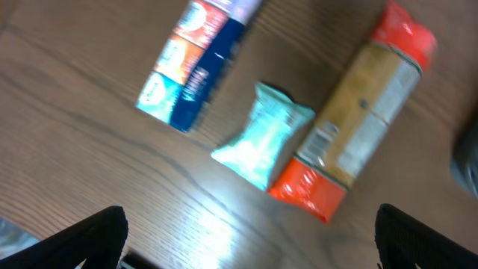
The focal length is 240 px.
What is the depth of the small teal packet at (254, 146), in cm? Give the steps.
Real size ~ 12.3 cm
Edge pixels: (237, 173), (287, 97)
Size in pixels = sqrt((287 - 237)**2 + (173 - 97)**2) = 91 px
Depth = focal length * real size / size in pixels = 240 * 12.3 / 91 = 32.4 cm
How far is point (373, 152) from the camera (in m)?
0.342
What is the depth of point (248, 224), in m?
0.353
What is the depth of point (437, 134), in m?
0.337
